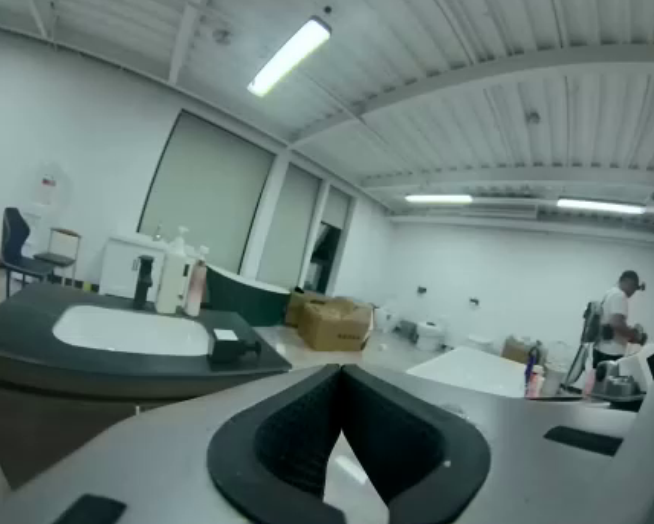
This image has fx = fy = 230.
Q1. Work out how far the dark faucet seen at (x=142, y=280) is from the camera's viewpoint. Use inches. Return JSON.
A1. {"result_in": 26.5}

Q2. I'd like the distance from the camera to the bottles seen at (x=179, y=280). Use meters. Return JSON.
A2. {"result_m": 0.743}

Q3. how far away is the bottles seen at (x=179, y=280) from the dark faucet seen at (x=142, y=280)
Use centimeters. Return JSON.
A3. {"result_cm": 12.5}

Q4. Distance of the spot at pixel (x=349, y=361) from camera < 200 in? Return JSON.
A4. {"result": true}

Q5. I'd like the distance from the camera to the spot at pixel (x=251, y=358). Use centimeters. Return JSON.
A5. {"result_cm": 63.8}

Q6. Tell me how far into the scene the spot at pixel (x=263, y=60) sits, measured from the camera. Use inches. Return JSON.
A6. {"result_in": 75.7}

